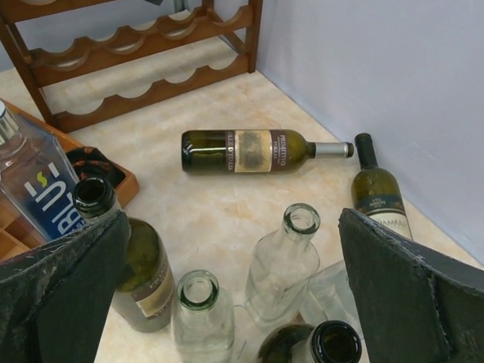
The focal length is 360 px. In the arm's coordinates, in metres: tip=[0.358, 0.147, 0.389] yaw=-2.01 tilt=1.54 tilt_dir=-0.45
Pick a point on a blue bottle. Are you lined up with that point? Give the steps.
Blue bottle: at (12, 157)
Going straight down, the gripper lands at: (219, 322)
Error right in the picture: about -0.171 m
Error up in the picture: about 0.107 m
Picture right, in the arm's axes = (cos(yaw), sin(yaw)) = (cos(-2.01), sin(-2.01)) = (-0.425, -0.905)
Picture up, in the arm's axes = (-sin(yaw), cos(yaw)) = (0.905, -0.425)
Move = error right * picture right + error up * picture up = -0.171 * (-0.425, -0.905) + 0.107 * (0.905, -0.425) = (0.170, 0.109) m
Goal = tip + move = (0.358, 0.147) + (0.170, 0.109) = (0.528, 0.256) m
Length of the move = sqrt(0.170^2 + 0.109^2) = 0.202 m
Lined up (within 0.02 m)? 0.202 >= 0.02, so no
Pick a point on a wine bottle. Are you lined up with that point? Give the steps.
Wine bottle: at (234, 150)
Going straight down, the gripper lands at: (219, 322)
Error right in the picture: about 0.020 m
Error up in the picture: about 0.298 m
Picture right, in the arm's axes = (cos(yaw), sin(yaw)) = (cos(-2.01), sin(-2.01)) = (-0.425, -0.905)
Picture up, in the arm's axes = (-sin(yaw), cos(yaw)) = (0.905, -0.425)
Move = error right * picture right + error up * picture up = 0.020 * (-0.425, -0.905) + 0.298 * (0.905, -0.425) = (0.261, -0.145) m
Goal = tip + move = (0.358, 0.147) + (0.261, -0.145) = (0.619, 0.002) m
Length of the move = sqrt(0.261^2 + (-0.145)^2) = 0.299 m
Lined up (within 0.02 m)? 0.299 >= 0.02, so no
